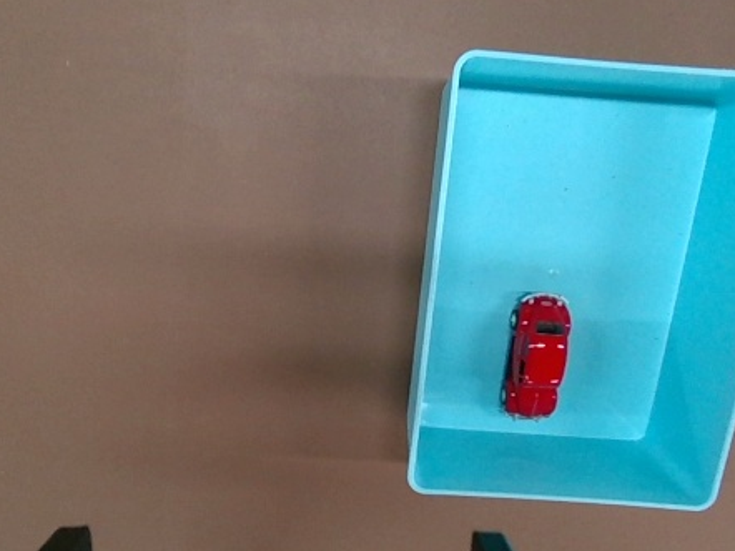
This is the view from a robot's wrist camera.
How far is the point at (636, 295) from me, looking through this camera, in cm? about 56.6 centimeters
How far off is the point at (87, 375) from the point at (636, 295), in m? about 0.487 meters
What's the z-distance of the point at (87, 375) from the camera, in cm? about 55.8 centimeters
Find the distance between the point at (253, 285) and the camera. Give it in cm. about 55.0 centimeters
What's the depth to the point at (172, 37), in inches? about 20.0 inches
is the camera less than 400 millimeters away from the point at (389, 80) no
